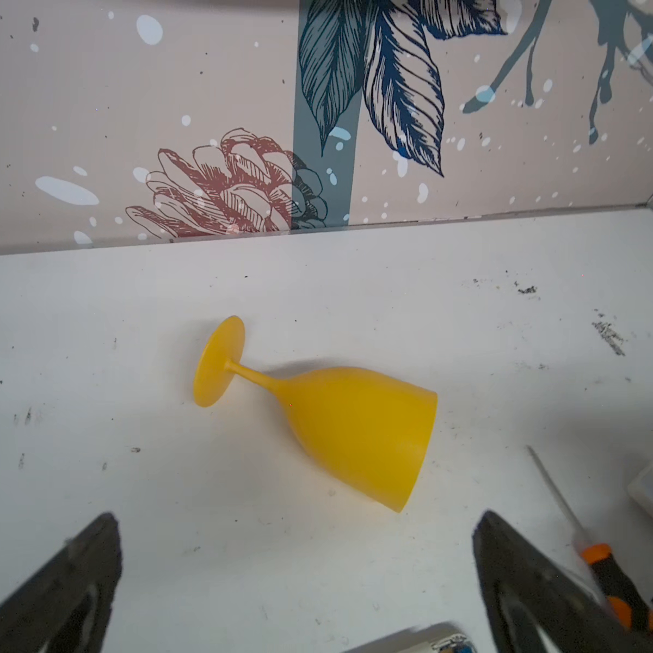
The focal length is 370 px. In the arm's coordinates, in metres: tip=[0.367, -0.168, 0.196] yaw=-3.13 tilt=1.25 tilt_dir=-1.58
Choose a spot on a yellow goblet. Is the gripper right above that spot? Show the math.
Yellow goblet: pixel (339, 418)
Going straight down, the gripper lands at: (269, 634)
Offset right in the picture ≈ 0.041 m
Offset up in the picture ≈ 0.100 m
Picture right, in the arm's axes = (cos(yaw), sin(yaw)) = (cos(-3.13), sin(-3.13)) = (-1.000, -0.012)
Picture up, in the arm's axes = (-sin(yaw), cos(yaw)) = (0.012, -1.000)
Move = offset right × picture right + offset up × picture up = 0.041 × (-1.000, -0.012) + 0.100 × (0.012, -1.000) = (-0.040, -0.100) m
New position = tip + move = (0.367, -0.168) + (-0.040, -0.100) = (0.327, -0.268) m
Distance to move = √((-0.040)² + (-0.100)²) = 0.108 m
Lined up (within 0.02 m)? 0.108 ≥ 0.02, so no
